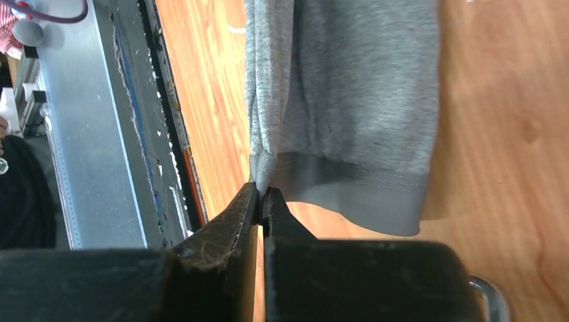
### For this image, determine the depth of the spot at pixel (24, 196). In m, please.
About 0.779 m.

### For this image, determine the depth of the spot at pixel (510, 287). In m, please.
About 0.149 m.

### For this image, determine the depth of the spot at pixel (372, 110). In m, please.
About 0.171 m.

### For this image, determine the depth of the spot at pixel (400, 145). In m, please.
About 0.164 m.

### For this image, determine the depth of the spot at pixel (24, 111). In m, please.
About 0.793 m.

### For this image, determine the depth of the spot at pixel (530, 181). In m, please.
About 0.138 m.

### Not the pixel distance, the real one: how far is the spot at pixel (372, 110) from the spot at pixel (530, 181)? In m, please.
About 0.076 m.

